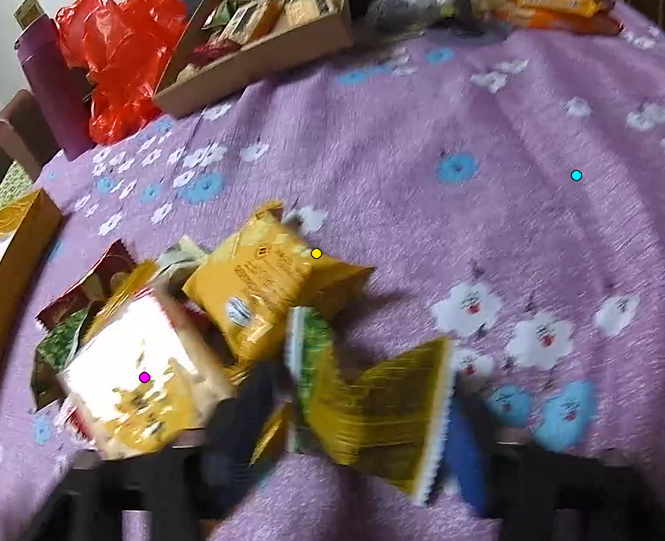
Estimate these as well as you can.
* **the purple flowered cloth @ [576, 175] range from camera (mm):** 150
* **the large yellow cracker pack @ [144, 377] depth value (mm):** 127
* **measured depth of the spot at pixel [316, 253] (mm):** 140
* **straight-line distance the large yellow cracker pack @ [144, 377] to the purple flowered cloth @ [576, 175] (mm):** 218
